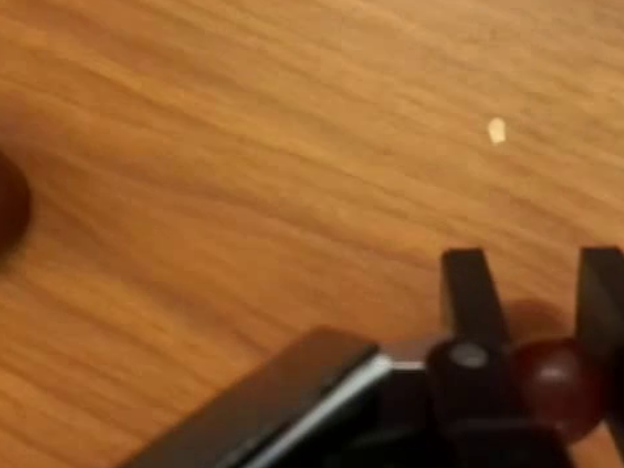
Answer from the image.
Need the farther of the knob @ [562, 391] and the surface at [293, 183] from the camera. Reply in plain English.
The surface at [293, 183] is further away.
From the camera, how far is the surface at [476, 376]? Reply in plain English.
The surface at [476, 376] sits about 0.123 m away.
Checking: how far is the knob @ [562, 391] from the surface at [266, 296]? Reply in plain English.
Somewhere around 0.104 m.
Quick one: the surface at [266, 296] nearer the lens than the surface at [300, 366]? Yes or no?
no
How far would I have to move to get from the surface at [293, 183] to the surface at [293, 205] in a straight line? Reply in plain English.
Estimated: 0.005 m.
